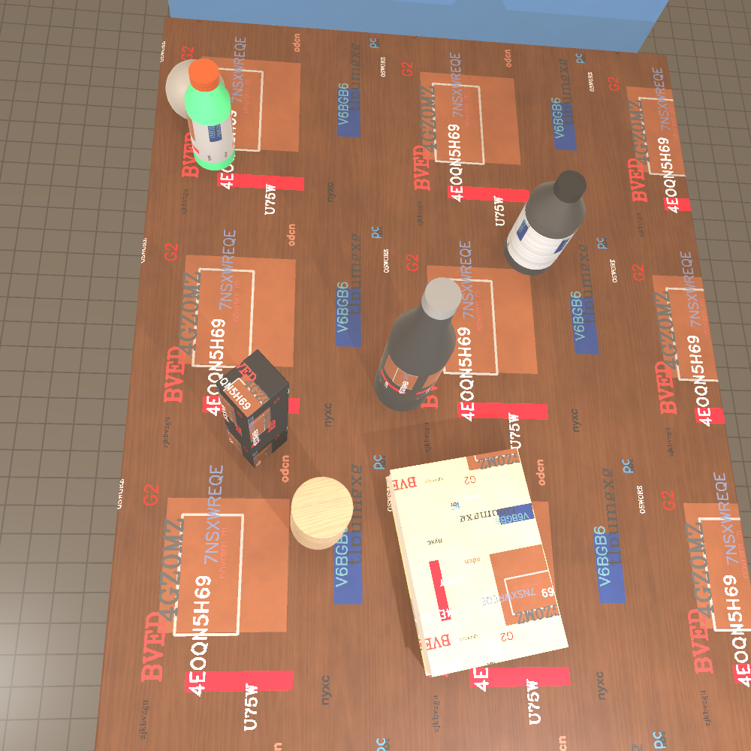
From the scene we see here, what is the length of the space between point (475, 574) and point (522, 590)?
4.8 centimetres

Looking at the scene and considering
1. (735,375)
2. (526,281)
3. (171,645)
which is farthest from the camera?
(735,375)

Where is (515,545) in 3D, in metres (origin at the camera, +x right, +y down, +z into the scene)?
(0.137, 0.166, 0.773)

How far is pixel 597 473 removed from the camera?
0.844 m

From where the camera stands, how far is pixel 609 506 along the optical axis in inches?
32.81

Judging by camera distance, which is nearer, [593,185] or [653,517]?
[653,517]

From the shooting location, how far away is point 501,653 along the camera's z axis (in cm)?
73.9

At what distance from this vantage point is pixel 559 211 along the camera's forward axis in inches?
31.65

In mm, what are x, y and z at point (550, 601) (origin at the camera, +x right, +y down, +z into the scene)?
(168, 217, 760)

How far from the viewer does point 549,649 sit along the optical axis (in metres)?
0.745

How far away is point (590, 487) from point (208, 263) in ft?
1.571

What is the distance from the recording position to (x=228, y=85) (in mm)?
951

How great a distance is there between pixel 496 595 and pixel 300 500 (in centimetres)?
21.2

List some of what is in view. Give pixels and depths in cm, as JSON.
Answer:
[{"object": "bottle", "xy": [209, 116], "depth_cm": 82.0}]

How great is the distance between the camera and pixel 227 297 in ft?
2.826

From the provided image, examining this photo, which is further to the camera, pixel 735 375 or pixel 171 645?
pixel 735 375

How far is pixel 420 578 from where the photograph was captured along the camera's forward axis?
2.469 feet

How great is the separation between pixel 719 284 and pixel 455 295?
1.413 meters
